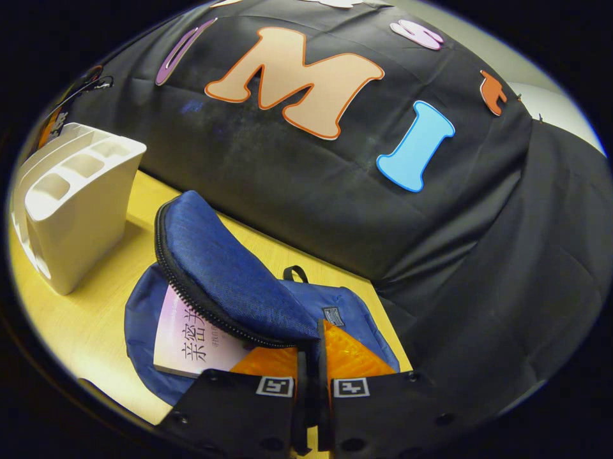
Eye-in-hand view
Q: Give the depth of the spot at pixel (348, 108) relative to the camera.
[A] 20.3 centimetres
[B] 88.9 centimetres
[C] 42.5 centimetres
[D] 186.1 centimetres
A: C
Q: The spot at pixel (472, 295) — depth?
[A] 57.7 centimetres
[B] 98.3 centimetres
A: A
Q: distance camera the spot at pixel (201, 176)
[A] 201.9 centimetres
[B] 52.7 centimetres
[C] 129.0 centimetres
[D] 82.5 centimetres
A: B
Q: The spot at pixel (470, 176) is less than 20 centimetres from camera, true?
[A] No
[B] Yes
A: A
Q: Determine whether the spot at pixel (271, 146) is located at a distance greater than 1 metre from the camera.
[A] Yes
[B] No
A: B
